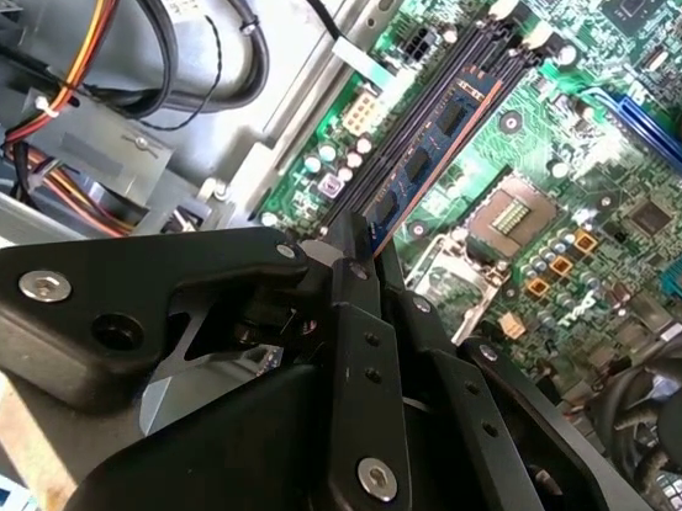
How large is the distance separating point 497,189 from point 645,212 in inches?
3.47

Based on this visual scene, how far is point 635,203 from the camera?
273mm

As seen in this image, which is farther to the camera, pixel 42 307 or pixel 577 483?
pixel 577 483

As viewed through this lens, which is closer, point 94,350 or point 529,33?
point 94,350

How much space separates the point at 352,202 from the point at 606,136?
138mm

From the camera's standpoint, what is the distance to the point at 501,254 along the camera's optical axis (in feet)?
0.933

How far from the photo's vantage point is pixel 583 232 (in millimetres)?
275

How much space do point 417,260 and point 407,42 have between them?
118 mm

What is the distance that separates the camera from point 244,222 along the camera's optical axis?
0.287m

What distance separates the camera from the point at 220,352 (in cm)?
10.4

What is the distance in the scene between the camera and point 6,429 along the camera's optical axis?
66mm

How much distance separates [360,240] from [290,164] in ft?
0.437

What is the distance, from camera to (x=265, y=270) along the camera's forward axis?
3.97 inches

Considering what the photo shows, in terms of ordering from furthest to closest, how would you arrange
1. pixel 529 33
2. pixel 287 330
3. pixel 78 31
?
pixel 78 31
pixel 529 33
pixel 287 330

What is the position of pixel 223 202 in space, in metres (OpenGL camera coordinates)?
(-0.065, 0.029, -0.270)

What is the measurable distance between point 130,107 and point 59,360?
20.1 cm

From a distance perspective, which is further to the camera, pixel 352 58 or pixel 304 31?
pixel 304 31

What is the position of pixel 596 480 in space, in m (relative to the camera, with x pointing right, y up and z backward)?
(0.046, -0.041, -0.086)

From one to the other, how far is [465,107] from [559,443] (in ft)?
0.280

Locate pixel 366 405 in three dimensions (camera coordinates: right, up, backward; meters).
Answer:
(0.004, -0.023, -0.074)

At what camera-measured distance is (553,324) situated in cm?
30.5

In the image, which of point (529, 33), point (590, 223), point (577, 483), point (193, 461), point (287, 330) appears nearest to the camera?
point (193, 461)

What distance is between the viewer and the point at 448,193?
0.269 m
